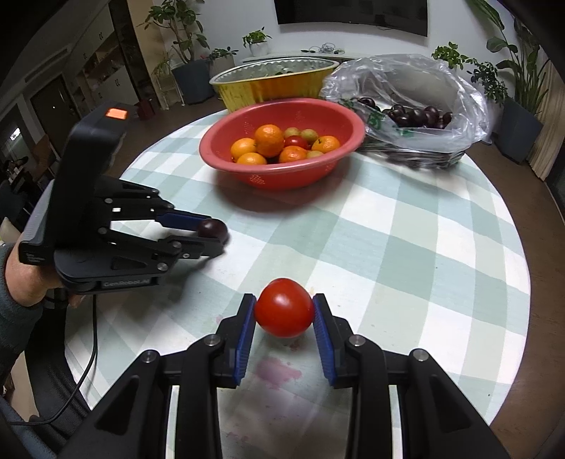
1. For a 7 centimetres opening, is the smooth red tomato at column 284, row 307 narrow enough? True or false?
True
2. Depth reading at the smooth red tomato at column 284, row 307? Write numbers in words.
Ten centimetres
